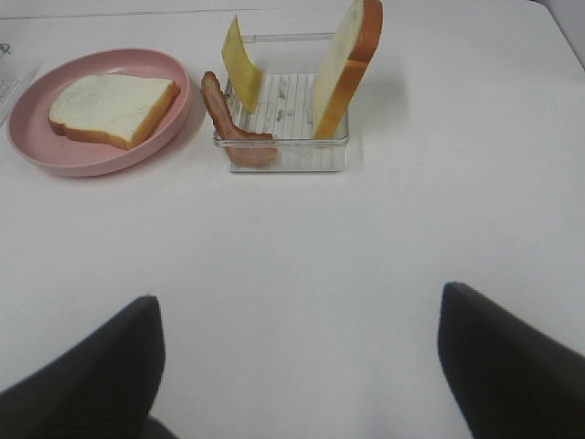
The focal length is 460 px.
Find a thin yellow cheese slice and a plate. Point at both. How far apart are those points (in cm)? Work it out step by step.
Thin yellow cheese slice: pixel (244, 73), depth ~ 53.7 cm
Plate: pixel (61, 155), depth ~ 51.0 cm
Offset in the image plane ~ 22.2 cm
Depth offset = 53.7 - 51.0 = 2.7 cm
Straight-line distance = sqrt(offset in the image plane**2 + depth offset**2) = sqrt(22.2**2 + 2.7**2) = 22.4 cm
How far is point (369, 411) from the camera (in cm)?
32.3
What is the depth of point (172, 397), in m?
0.34
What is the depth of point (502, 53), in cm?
58.2
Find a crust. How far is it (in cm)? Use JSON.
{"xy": [358, 59], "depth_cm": 41.5}
